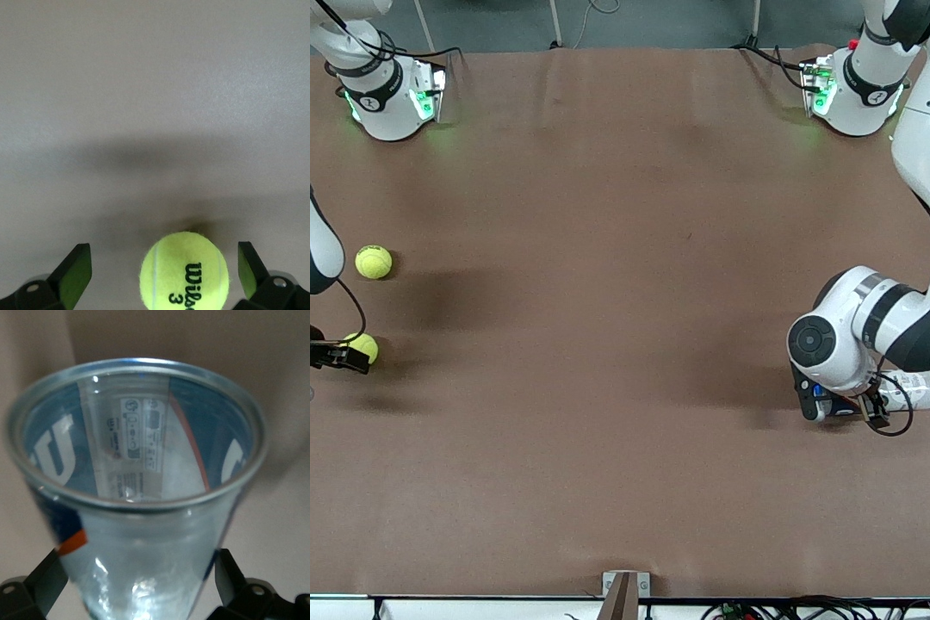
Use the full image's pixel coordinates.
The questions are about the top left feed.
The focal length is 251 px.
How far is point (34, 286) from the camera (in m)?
0.103
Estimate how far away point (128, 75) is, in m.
0.204
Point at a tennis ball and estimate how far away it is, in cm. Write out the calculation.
Position in the image: (183, 270)
Edge pixels: (140, 270), (227, 270)
Size in the image = 227 - 140 = 87 px
Physical size ≈ 6.1 cm
Distance from the camera = focal length × physical size / size in the image = 251 × 6.1 / 87 = 17.6 cm
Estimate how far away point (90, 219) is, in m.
0.222
